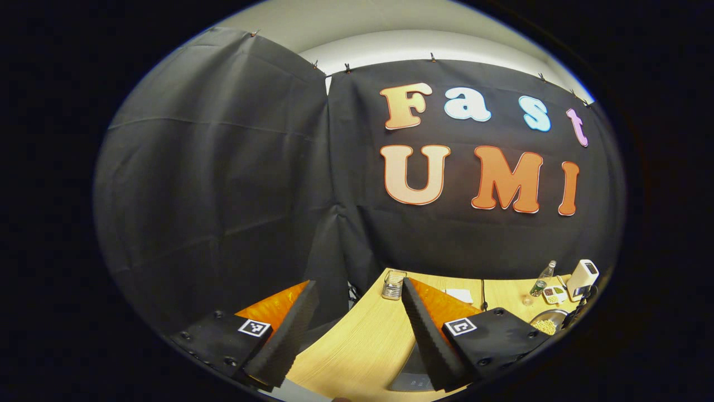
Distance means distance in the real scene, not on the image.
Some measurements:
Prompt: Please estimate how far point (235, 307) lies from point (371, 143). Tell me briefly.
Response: Best guess: 100 cm.

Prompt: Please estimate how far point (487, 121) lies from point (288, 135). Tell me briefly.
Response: Best guess: 85 cm.

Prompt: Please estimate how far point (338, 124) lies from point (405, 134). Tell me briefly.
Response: Best guess: 35 cm.

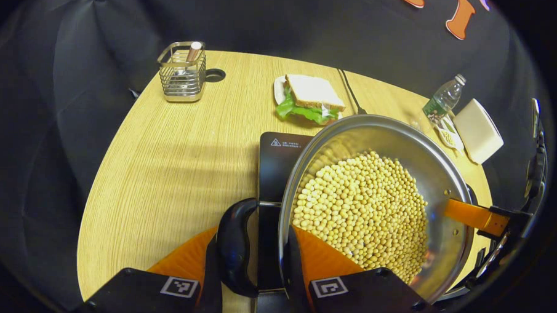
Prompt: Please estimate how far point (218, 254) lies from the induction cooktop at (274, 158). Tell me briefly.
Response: Best guess: 15 cm.

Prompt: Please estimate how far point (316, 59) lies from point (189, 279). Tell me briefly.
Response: Best guess: 64 cm.

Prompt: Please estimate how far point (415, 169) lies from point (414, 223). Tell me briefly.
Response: Best guess: 8 cm.

